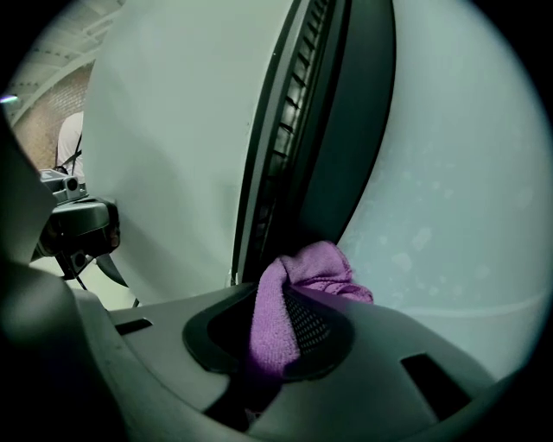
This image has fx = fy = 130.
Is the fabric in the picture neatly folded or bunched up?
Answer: It is bunched up and draped loosely.
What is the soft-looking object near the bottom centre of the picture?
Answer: It is a purple cloth.
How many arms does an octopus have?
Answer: Eight arms
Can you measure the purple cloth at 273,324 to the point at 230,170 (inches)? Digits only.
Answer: 6.5
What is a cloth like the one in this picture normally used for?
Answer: It is normally used for wiping and cleaning surfaces.
